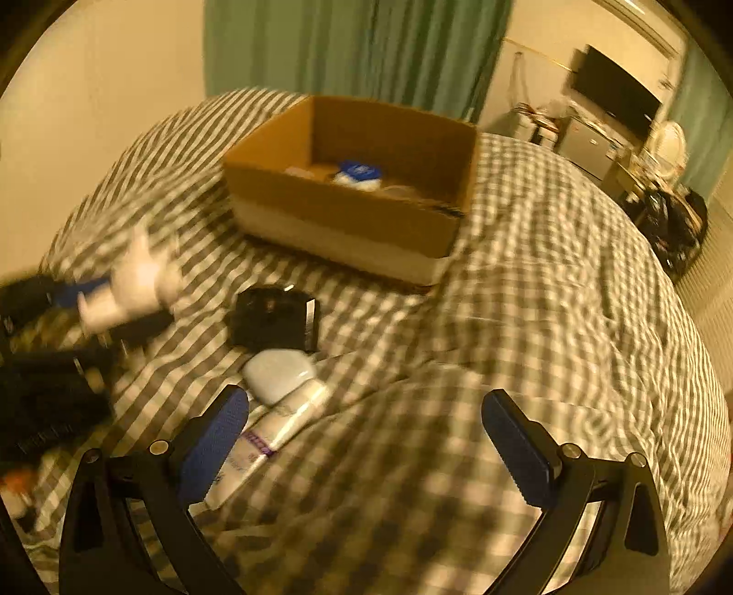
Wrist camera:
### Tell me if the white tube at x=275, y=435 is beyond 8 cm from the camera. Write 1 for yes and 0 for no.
1

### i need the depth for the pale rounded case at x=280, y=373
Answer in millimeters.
195 mm

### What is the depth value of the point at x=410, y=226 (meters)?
0.199 m

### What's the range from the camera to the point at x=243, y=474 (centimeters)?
13.5 cm

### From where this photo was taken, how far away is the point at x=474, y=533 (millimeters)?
81 mm

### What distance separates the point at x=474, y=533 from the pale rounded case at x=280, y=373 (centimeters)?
16.2 cm

